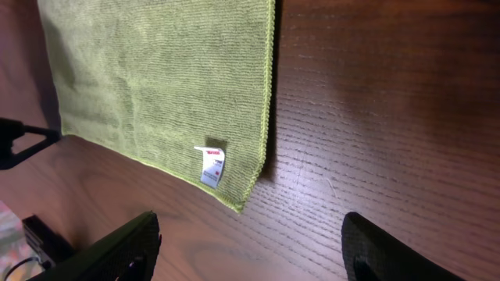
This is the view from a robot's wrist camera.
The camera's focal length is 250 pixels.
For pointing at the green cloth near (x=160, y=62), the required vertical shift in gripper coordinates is up.
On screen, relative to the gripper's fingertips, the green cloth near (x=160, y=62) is higher.
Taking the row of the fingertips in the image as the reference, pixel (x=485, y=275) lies below it.
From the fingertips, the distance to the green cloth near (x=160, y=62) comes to 6.6 in.
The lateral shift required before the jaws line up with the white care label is 1.0 in left.
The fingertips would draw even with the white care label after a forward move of 4.0 in.
